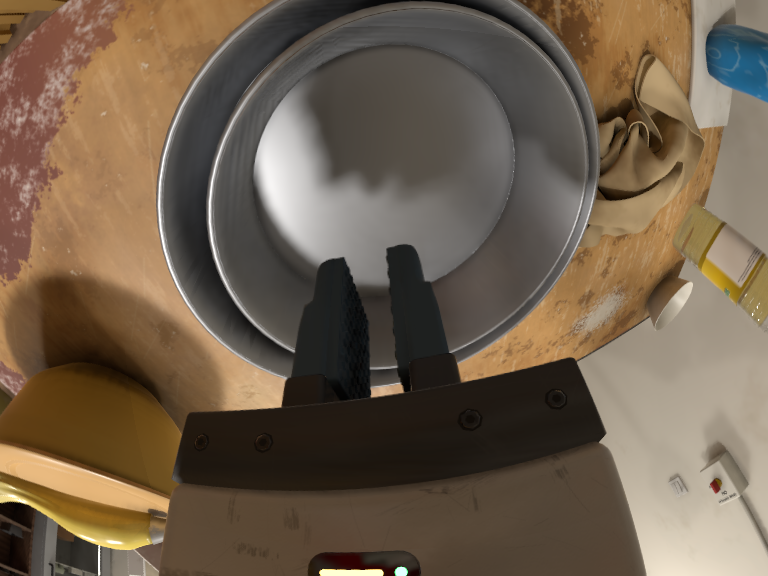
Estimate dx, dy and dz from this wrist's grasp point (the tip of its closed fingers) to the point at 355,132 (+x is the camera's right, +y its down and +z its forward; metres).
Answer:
(-0.012, -0.082, 0.031)

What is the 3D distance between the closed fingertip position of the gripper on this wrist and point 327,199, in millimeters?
77

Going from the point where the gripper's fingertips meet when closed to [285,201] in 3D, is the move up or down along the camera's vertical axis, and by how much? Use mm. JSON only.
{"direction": "up", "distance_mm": 48}

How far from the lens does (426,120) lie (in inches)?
6.60

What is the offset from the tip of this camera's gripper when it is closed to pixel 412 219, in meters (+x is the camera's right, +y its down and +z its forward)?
(0.021, -0.044, 0.075)

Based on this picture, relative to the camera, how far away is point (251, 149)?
14.1cm

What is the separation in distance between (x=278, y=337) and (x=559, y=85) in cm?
18.6

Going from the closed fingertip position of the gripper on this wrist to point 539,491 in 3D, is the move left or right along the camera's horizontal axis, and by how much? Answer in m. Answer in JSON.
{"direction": "right", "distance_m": 0.029}

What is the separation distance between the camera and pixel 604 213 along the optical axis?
0.709ft

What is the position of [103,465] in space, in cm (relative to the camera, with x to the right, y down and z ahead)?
(-17.8, 11.3, 13.7)

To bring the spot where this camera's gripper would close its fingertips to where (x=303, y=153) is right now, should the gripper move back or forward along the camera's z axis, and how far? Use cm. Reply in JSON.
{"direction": "forward", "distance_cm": 3.0}

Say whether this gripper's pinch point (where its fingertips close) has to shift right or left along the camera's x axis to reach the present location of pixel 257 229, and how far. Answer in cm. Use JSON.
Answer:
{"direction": "left", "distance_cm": 6.8}

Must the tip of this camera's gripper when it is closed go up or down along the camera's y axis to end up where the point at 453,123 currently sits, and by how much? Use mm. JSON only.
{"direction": "up", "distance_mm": 95}

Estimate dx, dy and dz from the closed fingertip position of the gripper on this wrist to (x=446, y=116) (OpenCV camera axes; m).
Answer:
(0.038, -0.097, 0.037)

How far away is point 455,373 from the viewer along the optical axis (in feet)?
0.240

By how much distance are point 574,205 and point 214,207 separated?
0.608ft

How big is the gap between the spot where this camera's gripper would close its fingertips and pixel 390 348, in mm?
89

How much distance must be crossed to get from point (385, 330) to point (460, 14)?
184mm

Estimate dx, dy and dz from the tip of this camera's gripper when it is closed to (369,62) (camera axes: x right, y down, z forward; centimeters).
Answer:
(-0.4, -11.3, 0.9)

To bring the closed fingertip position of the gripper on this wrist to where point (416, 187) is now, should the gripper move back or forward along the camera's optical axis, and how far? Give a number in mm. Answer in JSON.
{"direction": "forward", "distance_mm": 61}
